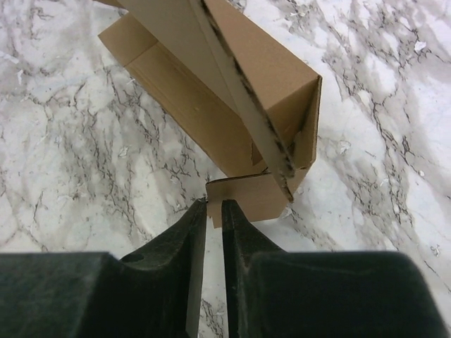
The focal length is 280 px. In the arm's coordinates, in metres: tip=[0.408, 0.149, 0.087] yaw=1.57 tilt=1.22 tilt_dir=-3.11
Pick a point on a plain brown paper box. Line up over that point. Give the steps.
Plain brown paper box: pixel (174, 66)
Spot straight below the gripper: (226, 223)
Error right in the picture ≈ -0.046 m
Error up in the picture ≈ 0.147 m
Picture right, in the arm's axes = (cos(yaw), sin(yaw)) = (cos(1.57), sin(1.57)) = (0.001, 1.000)
Picture up, in the arm's axes = (-sin(yaw), cos(yaw)) = (-1.000, 0.001)
Move = error right · picture right + error up · picture up = -0.046 · (0.001, 1.000) + 0.147 · (-1.000, 0.001) = (-0.147, -0.046) m
New position = tip + move = (0.408, 0.149) + (-0.147, -0.046) = (0.261, 0.103) m
Length of the move = √((-0.147)² + (-0.046)²) = 0.154 m
Lined up to begin with (within 0.02 m)? 0.154 ≥ 0.02, so no
